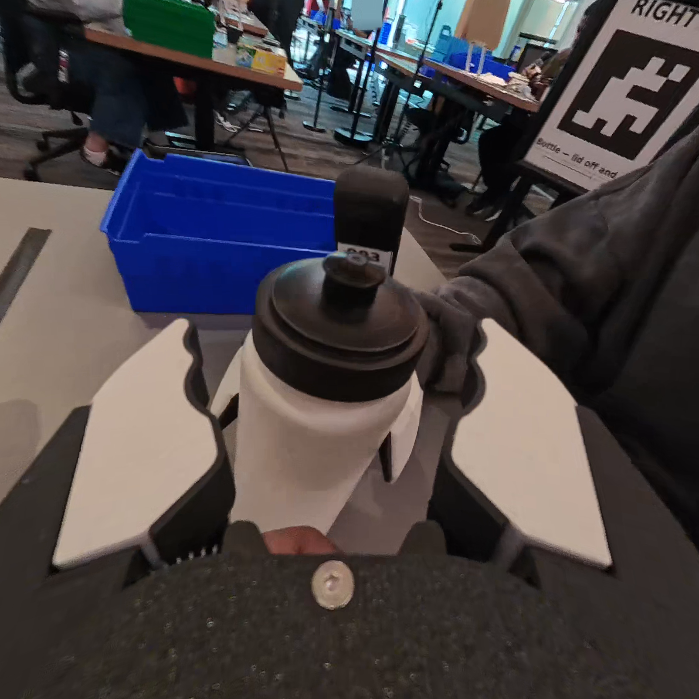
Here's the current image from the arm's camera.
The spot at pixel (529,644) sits 4.5 centimeters from the camera.
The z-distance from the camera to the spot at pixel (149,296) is 36.6 centimeters.
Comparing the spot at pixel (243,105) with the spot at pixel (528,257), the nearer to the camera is the spot at pixel (528,257).
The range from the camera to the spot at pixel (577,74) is 63.7 centimeters.
